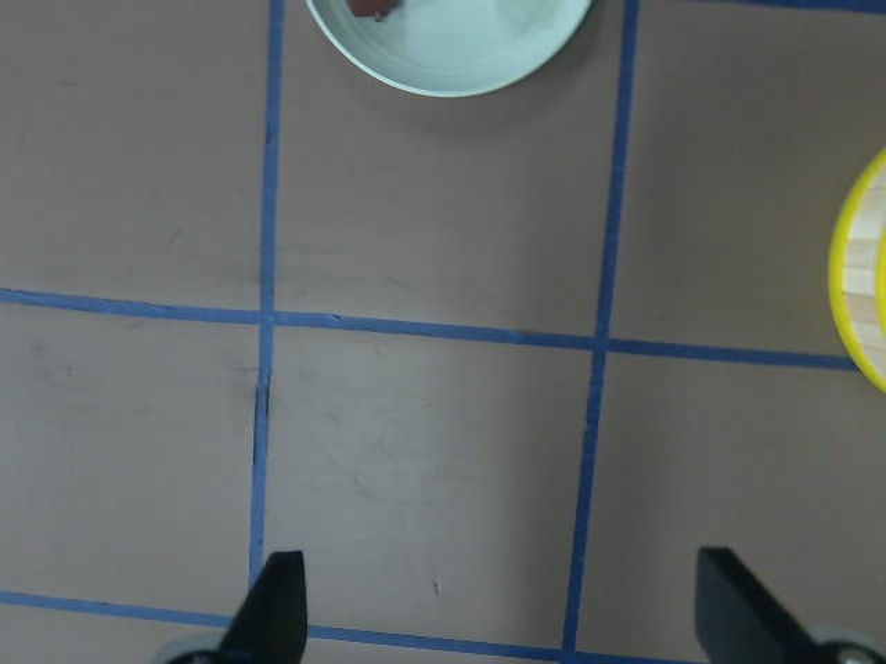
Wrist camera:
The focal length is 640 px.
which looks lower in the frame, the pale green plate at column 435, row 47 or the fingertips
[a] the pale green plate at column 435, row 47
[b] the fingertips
[b]
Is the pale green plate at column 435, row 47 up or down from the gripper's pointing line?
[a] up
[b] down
[a]
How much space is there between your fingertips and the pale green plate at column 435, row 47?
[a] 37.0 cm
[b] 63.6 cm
[a]
